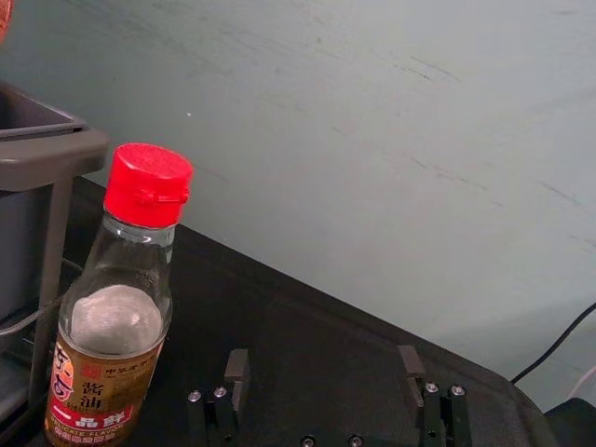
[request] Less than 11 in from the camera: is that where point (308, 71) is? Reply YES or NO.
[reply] NO.
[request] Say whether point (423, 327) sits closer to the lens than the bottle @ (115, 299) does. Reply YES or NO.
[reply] NO.
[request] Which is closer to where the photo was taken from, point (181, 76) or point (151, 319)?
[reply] Point (151, 319).
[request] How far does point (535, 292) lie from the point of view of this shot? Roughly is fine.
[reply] 27 in.
